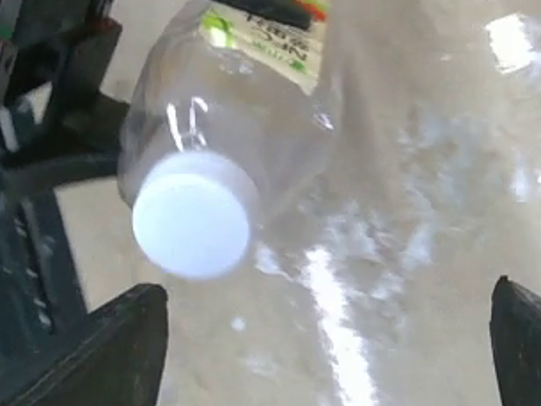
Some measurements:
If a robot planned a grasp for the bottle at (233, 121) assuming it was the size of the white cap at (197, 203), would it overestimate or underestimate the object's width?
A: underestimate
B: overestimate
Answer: A
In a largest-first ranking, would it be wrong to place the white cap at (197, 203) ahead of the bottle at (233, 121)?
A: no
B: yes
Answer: B
